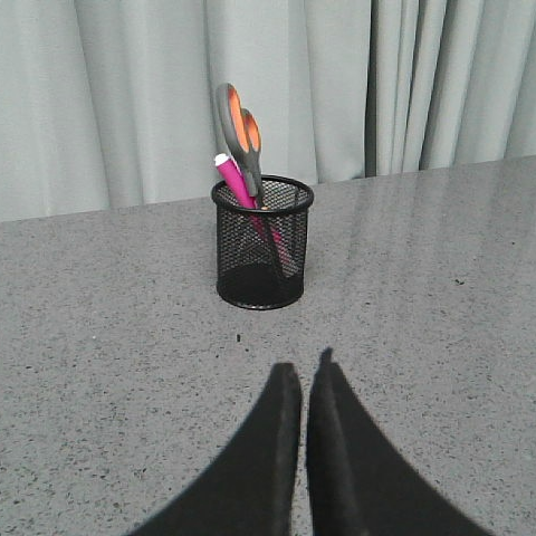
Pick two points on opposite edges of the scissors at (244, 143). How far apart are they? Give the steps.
Actual size ≈ 10.3 cm
Endpoints: (225, 84), (263, 198)
Size in the image = √((263 − 225)² + (198 − 84)²) = 120 px
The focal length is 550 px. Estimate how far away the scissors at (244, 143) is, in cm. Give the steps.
Depth = focal length × actual size ÷ size in the image = 550 × 10.3 ÷ 120 = 47.2 cm
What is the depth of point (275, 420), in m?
0.09
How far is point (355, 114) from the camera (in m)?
0.78
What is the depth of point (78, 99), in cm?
58.6
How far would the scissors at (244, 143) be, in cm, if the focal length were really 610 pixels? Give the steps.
Depth = focal length × actual size ÷ size in the image = 610 × 10.3 ÷ 120 = 52.4 cm
